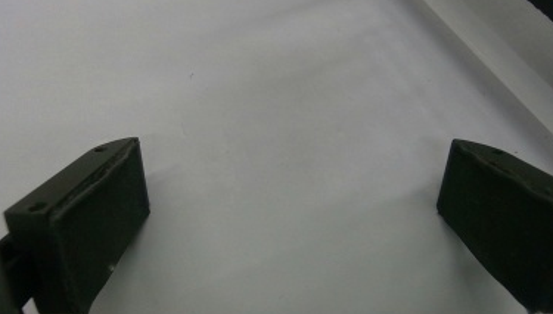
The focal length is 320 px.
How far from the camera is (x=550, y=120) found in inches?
5.66

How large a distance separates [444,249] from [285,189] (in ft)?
0.20

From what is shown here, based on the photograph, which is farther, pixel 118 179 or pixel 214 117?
pixel 214 117

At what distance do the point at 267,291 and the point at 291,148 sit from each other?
0.193 ft

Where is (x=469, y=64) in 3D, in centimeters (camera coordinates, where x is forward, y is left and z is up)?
(15.6, -9.4, 4.5)

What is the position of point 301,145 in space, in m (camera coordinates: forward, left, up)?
(0.141, -0.011, 0.005)

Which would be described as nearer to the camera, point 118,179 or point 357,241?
point 118,179

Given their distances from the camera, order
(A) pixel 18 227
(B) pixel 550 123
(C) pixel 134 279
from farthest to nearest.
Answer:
1. (B) pixel 550 123
2. (C) pixel 134 279
3. (A) pixel 18 227

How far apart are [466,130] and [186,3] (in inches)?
6.09

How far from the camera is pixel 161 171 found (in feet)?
0.43

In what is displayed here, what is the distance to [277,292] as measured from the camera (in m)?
0.12

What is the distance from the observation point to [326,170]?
0.14 m

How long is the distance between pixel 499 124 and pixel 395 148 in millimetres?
50

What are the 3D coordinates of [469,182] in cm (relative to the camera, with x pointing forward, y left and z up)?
(9.0, -5.4, -0.7)

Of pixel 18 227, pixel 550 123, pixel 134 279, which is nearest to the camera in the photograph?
pixel 18 227

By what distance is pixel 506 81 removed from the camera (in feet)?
0.49

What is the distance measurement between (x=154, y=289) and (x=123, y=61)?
0.11 m

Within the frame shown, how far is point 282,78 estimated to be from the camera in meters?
0.15

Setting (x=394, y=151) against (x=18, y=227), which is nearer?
(x=18, y=227)

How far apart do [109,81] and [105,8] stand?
0.161 ft

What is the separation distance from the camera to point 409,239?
115 millimetres

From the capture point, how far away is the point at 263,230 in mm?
128

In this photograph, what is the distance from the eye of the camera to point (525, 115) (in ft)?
0.48
